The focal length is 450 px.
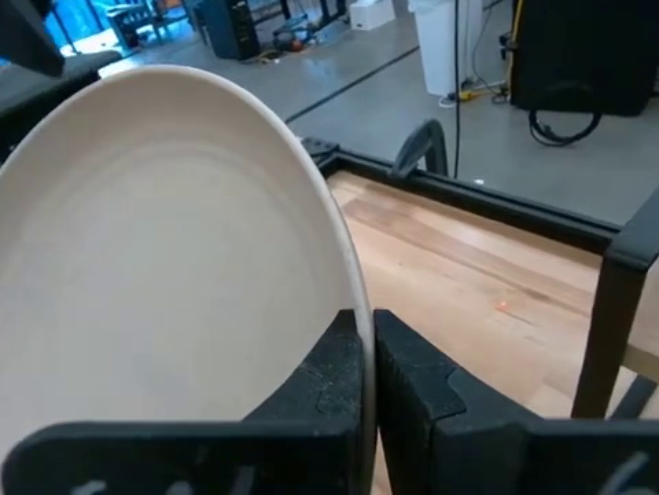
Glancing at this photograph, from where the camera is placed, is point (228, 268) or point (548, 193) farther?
point (548, 193)

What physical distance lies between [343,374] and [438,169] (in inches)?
19.12

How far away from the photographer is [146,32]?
5468 mm

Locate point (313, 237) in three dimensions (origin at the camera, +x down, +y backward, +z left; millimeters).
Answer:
(-3, -125, 4)

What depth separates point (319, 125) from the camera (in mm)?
2842

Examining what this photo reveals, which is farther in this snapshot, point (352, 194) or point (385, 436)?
point (352, 194)

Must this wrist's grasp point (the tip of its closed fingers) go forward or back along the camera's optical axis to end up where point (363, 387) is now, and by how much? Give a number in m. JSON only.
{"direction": "back", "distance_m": 0.033}

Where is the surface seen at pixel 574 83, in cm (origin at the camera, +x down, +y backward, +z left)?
(-76.1, -206.3, -113.6)

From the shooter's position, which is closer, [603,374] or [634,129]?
[603,374]

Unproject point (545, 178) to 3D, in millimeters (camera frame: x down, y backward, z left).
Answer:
(-287, -1845, -895)

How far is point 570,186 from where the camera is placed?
1755 mm

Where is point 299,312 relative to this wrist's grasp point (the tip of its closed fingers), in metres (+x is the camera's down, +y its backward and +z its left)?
(-0.001, -0.018, 0.018)

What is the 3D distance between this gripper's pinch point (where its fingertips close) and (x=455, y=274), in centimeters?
28.6

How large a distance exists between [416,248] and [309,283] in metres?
0.301

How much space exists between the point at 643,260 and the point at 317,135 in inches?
106.69

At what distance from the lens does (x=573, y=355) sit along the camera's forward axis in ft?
0.970

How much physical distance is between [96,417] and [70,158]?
0.095 metres

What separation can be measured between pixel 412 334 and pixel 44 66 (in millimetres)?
198

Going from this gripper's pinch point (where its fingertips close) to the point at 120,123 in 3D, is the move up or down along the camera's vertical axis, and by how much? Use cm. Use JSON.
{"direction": "up", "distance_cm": 6.4}

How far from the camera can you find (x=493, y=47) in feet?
9.643

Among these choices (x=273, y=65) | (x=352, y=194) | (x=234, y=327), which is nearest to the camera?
(x=234, y=327)

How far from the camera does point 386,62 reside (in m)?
3.500

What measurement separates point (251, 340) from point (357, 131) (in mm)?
2632

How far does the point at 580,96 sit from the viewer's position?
209.3 cm

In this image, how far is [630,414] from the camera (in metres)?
0.258

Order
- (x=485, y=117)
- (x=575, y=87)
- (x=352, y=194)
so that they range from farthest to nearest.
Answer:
(x=485, y=117) > (x=575, y=87) > (x=352, y=194)

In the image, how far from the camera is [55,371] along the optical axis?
0.163m
